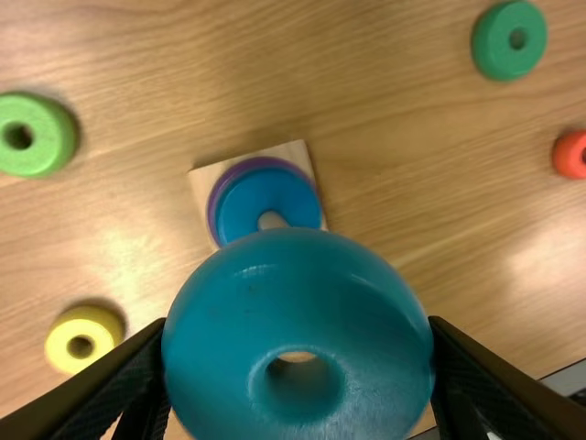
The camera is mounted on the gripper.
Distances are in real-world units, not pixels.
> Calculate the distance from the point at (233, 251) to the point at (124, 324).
~242 millimetres.
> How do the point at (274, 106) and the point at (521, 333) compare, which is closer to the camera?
The point at (274, 106).
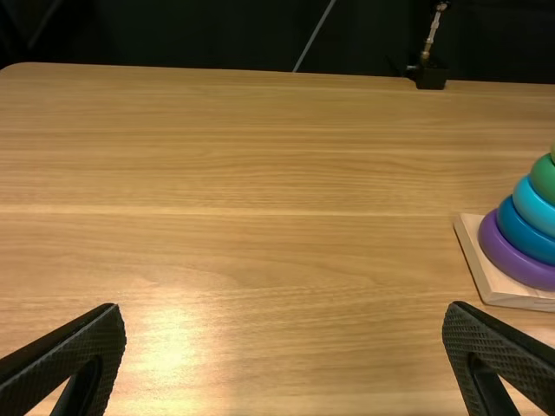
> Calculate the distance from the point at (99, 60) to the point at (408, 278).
~624 millimetres.
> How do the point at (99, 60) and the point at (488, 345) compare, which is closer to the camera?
The point at (488, 345).
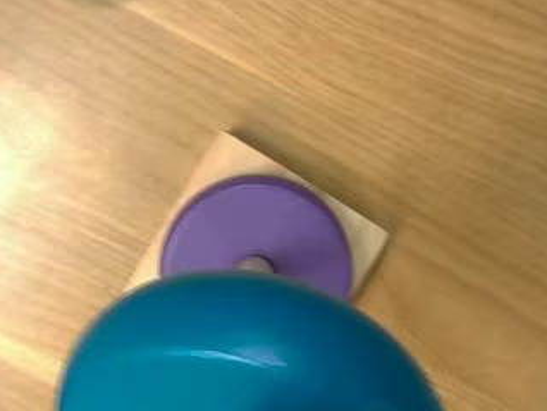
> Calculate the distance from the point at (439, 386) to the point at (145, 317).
~242 millimetres.
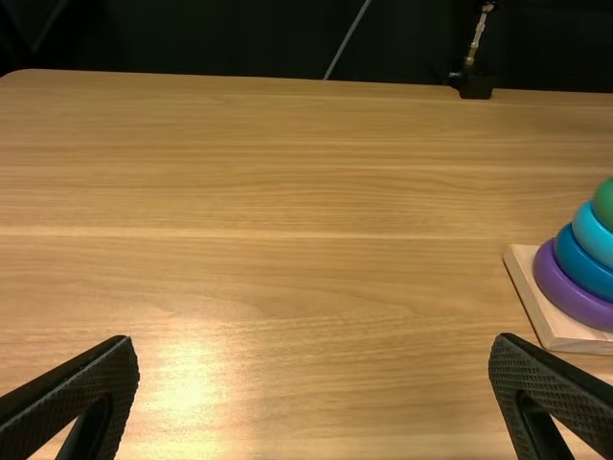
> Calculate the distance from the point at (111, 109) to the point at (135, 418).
~401 millimetres.
